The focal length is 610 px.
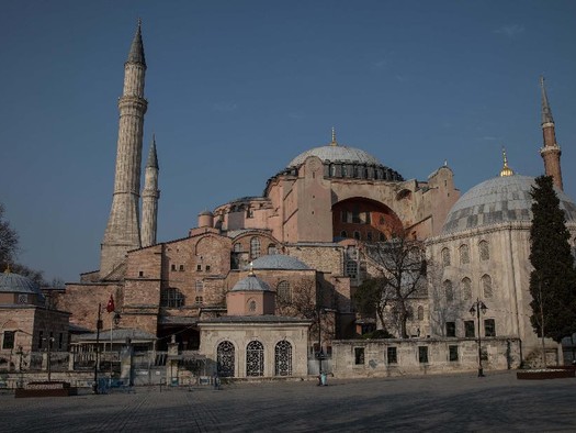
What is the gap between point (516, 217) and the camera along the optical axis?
2995cm

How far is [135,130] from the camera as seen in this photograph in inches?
1857

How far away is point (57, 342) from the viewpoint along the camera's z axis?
107 feet

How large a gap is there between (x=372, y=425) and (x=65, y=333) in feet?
93.0

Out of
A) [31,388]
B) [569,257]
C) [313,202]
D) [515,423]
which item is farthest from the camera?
[313,202]

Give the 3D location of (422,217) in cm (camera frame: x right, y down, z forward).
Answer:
(1018, 4, 4550)

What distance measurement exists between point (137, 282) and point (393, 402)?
27.2 metres

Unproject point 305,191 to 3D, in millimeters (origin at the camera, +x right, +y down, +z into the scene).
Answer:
(1270, -1775, 43735)

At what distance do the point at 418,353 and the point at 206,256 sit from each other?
18.2 meters

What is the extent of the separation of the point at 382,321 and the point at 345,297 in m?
5.98

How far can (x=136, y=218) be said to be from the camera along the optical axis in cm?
4609

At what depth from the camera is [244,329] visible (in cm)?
2519

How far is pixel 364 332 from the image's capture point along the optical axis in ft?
120

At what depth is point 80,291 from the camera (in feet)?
128

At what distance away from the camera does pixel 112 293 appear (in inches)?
1536

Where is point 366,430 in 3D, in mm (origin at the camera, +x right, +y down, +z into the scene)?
(1107, 2990, 8477)

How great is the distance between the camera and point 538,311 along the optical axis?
26216mm

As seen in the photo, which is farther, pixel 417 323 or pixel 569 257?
pixel 417 323

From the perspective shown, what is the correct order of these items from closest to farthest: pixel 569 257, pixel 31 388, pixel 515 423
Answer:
1. pixel 515 423
2. pixel 31 388
3. pixel 569 257

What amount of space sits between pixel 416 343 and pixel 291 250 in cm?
1597

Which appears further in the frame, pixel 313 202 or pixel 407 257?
pixel 313 202

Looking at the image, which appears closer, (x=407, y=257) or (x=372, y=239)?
(x=407, y=257)

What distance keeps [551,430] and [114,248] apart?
40.2 meters
